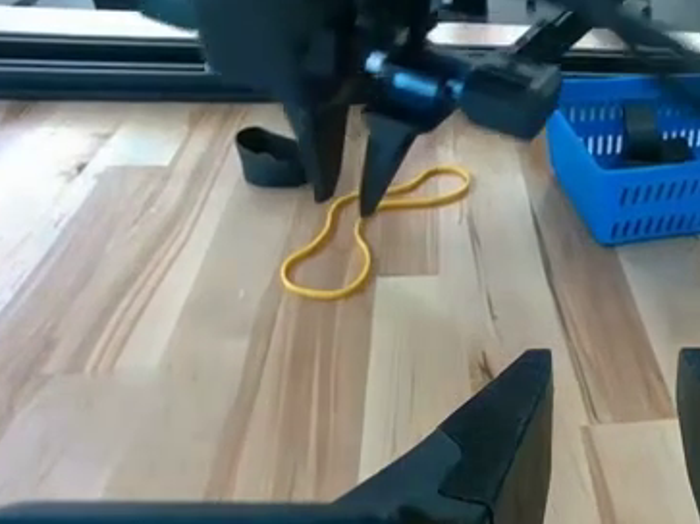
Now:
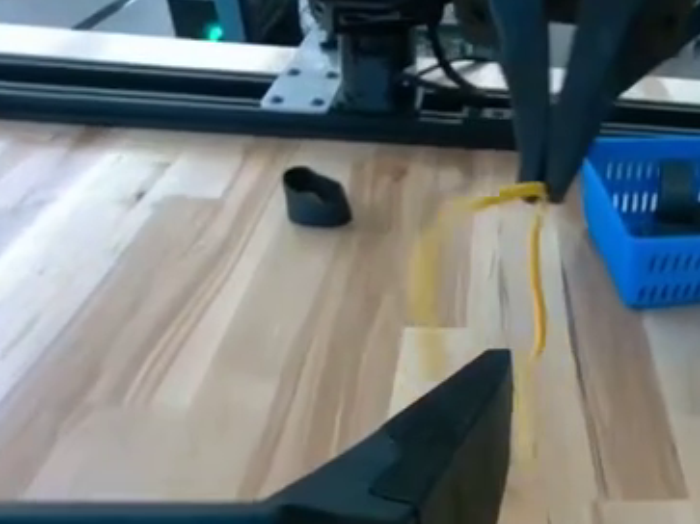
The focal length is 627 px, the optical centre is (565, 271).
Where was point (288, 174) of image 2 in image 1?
[241, 135]
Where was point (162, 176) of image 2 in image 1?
[103, 146]
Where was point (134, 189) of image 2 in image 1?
[73, 161]
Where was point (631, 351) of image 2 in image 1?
[608, 286]
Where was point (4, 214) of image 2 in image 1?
out of view
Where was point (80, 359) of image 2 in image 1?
[32, 331]
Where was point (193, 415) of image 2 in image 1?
[162, 376]
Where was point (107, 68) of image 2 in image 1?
[29, 39]
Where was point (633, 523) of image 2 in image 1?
[625, 445]
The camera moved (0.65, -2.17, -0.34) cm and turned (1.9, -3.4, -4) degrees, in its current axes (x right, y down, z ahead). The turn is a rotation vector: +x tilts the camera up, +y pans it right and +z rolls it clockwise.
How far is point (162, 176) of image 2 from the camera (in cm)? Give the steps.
Match in image 1: (103, 146)
Lens distortion: small
With the camera's turn undone = (103, 146) rotated by (-1.9, 3.4, 4) degrees = (169, 143)
Parallax in y = 143 - 176 = -33 px
Pixels from centre = 143 - 271 = -128 px
Depth = (focal length * move down - pixels from centre * move ahead) / parallax = (627 * (-2.17) - (-128) * (-0.34)) / (-33) = (-1360.59 - 43.52) / (-33) = -1404.11 / (-33) = 42.5 cm
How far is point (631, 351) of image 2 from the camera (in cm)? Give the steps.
Match in image 1: (608, 286)
Lens distortion: small
With the camera's turn undone = (608, 286) rotated by (-1.9, 3.4, 4) degrees = (644, 311)
Parallax in y = 311 - 351 = -40 px
Pixels from centre = 311 - 271 = 40 px
Depth = (focal length * move down - pixels from centre * move ahead) / parallax = (627 * (-2.17) - 40 * (-0.34)) / (-40) = (-1360.59 - (-13.6)) / (-40) = -1346.99 / (-40) = 33.7 cm
